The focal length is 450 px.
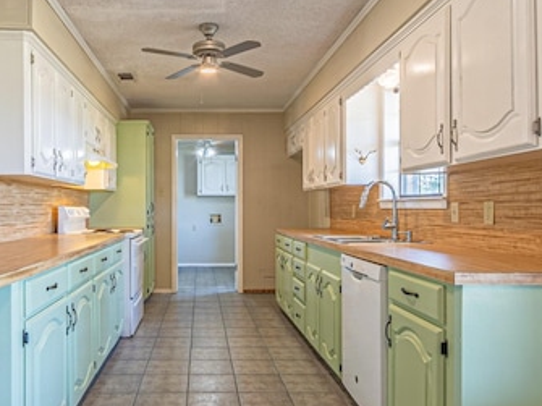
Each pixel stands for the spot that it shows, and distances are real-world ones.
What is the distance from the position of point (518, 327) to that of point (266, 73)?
352 centimetres

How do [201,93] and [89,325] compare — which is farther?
[201,93]

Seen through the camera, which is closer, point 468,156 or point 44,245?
point 468,156

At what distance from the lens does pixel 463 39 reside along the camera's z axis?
2079 mm

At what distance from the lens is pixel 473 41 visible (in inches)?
79.2

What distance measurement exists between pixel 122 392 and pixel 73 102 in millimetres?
2120

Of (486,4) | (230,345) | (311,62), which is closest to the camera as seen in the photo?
(486,4)

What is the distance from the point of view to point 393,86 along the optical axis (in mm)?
3395

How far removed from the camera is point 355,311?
2436 millimetres

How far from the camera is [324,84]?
428 centimetres

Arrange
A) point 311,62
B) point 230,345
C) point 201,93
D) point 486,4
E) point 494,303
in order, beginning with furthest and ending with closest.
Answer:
point 201,93 → point 311,62 → point 230,345 → point 486,4 → point 494,303

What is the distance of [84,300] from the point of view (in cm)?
238

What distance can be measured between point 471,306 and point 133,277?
3016mm

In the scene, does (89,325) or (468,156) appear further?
(89,325)

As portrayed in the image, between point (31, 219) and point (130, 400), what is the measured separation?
158cm

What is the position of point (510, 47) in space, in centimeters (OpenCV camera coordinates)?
(84, -55, 181)

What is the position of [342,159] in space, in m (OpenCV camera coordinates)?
(0.53, -0.34, 3.78)

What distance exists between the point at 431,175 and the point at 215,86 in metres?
2.64

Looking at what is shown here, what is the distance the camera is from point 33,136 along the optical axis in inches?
97.9

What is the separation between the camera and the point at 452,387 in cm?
159

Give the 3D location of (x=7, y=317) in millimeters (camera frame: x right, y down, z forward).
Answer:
(-930, 404, 1455)

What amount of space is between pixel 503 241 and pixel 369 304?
2.23ft

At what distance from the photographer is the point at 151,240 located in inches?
217
